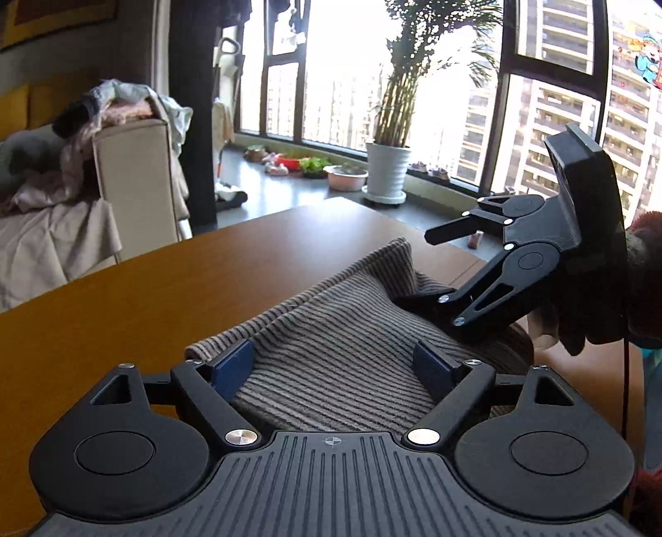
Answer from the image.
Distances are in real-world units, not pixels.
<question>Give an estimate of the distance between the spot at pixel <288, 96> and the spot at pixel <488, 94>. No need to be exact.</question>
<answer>About 2.2 m.</answer>
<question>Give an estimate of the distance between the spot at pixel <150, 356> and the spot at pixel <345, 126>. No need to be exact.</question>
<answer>About 2.8 m.</answer>
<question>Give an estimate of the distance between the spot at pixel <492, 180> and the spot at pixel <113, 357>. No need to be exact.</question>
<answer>About 2.2 m.</answer>
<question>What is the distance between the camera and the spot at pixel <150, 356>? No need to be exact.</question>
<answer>About 0.2 m.</answer>
